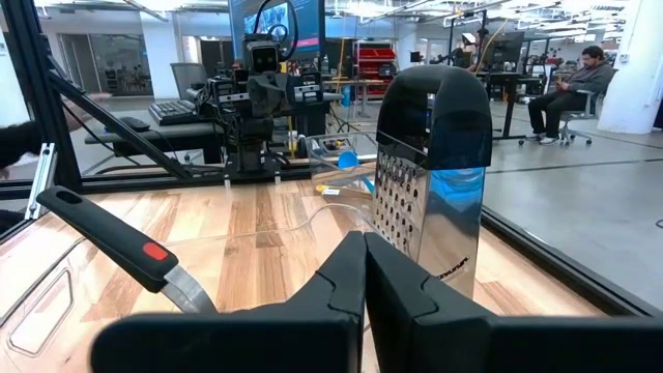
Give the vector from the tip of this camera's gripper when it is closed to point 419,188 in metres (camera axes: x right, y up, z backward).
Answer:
(0.059, 0.018, -0.161)

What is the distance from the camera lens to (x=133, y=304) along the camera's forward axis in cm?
36.7

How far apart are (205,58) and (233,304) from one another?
13.978 ft

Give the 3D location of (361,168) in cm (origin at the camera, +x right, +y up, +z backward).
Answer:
(5.5, 3.7, -63.5)

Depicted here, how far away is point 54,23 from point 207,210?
5048mm

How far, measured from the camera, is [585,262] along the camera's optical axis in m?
2.041

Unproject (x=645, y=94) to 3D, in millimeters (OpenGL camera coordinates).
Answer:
(4199, 1244, -4470)

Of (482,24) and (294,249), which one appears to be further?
(482,24)

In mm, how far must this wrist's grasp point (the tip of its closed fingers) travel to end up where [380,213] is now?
243

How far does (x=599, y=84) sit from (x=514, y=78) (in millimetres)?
1178

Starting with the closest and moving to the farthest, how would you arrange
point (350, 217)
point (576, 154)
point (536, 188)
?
1. point (350, 217)
2. point (536, 188)
3. point (576, 154)

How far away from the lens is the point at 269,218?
0.575 m

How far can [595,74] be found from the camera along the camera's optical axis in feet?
14.567

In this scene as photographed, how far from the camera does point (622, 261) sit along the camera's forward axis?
2.040 meters

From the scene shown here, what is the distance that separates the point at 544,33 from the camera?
454.8cm

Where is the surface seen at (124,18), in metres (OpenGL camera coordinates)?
(-2.566, 2.105, -4.137)

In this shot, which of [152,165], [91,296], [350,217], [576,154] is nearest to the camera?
[91,296]

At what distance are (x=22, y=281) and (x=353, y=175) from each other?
0.497 metres

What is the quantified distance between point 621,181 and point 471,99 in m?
4.225

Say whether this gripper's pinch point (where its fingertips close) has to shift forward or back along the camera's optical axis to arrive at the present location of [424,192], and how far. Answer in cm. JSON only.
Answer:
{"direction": "forward", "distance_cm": 15.4}

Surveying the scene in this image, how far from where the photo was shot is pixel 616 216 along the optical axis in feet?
8.682

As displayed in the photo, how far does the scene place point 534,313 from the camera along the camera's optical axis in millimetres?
357

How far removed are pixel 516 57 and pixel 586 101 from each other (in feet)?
4.004

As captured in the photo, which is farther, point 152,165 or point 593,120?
point 593,120

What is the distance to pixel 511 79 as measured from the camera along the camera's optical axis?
436.0cm

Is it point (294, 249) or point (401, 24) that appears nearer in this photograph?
point (294, 249)

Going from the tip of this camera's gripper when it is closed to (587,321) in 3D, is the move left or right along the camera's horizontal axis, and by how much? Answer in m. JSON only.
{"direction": "right", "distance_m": 0.016}
